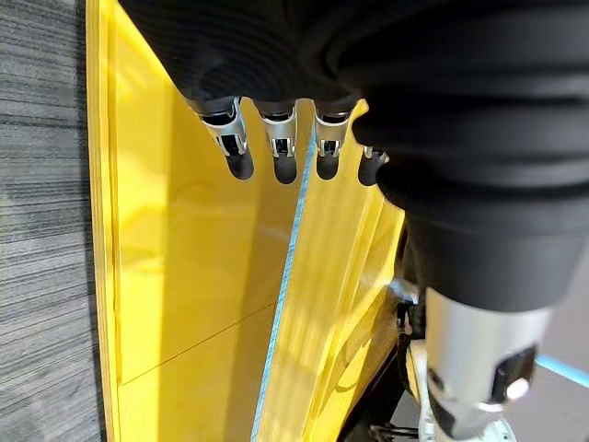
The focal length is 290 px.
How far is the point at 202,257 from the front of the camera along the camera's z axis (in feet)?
1.548

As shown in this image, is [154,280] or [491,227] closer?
[491,227]

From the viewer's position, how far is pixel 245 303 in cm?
63.9

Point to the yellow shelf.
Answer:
[183,258]

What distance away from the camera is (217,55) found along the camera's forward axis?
68 mm

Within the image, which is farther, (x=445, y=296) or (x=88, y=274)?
(x=88, y=274)

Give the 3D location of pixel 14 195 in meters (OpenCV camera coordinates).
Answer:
(-0.362, -0.053, 0.362)

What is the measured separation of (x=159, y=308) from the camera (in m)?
0.429

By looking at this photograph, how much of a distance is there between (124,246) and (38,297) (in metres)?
0.202

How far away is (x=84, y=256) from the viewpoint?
458mm

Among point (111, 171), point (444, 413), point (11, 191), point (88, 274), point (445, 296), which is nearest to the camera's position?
point (445, 296)

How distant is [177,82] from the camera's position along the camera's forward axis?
82mm

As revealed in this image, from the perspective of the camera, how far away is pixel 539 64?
0.126ft

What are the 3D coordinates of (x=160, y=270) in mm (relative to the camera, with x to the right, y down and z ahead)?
(-199, 46, 408)

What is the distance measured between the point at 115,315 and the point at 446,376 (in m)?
0.404

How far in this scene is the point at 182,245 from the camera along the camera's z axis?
428mm

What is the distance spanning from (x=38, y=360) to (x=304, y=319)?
0.522 m

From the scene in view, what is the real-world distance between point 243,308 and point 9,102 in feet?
1.600
